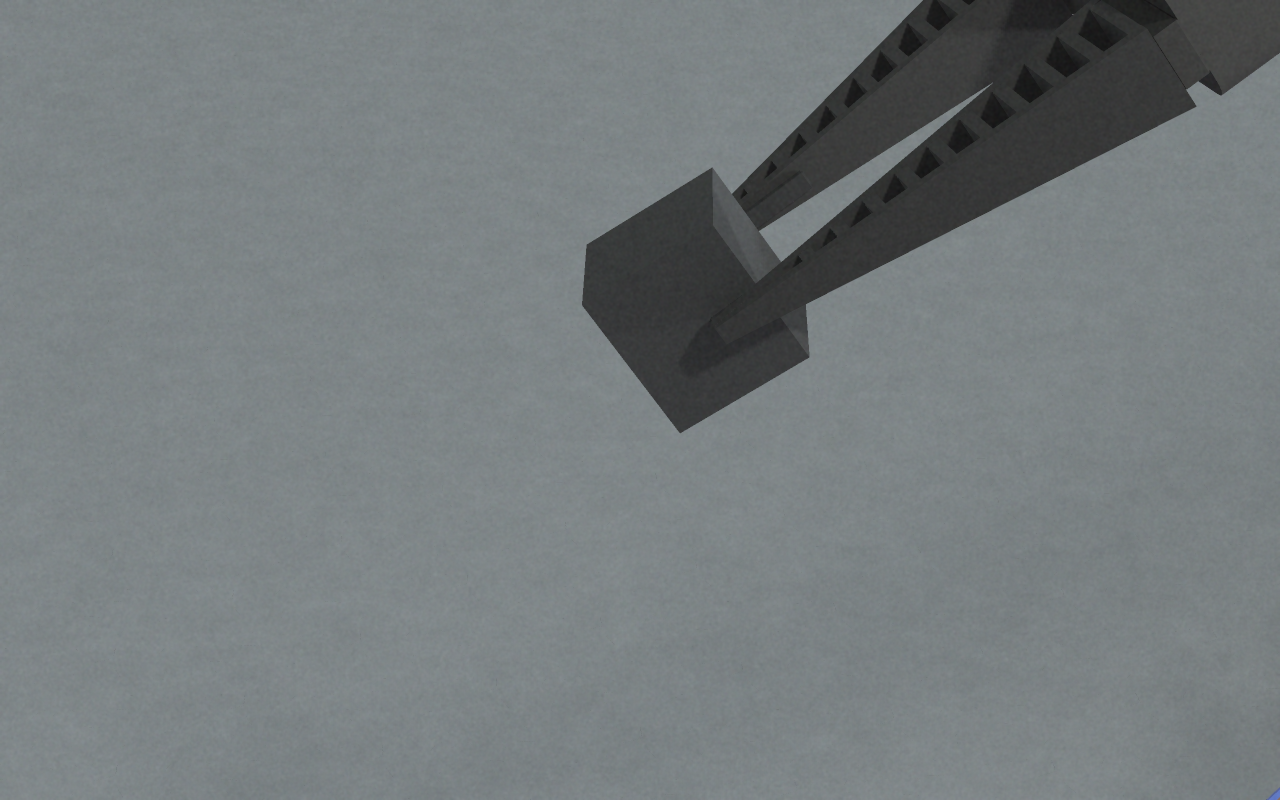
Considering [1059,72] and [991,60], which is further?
[991,60]

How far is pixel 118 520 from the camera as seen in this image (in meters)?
3.260

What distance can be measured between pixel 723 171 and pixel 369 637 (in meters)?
1.640

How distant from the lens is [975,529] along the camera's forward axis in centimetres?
326.0

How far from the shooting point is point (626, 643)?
9.810 feet

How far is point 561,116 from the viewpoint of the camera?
474.8 centimetres

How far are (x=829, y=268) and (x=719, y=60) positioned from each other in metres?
4.550

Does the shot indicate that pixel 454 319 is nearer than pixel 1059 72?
No

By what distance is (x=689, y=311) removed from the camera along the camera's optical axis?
57.3 cm

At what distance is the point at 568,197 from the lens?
4354 millimetres

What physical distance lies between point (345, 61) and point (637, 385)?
157.4cm

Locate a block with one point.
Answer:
(678, 294)

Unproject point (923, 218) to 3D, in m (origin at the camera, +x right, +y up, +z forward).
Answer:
(0.052, 0.033, 0.554)

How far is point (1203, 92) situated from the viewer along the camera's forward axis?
4917 mm

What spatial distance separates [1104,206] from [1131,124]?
3846 mm

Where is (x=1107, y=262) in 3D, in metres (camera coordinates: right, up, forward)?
(0.638, 0.188, 4.105)

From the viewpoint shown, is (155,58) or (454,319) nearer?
(454,319)

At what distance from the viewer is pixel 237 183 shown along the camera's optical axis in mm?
4402
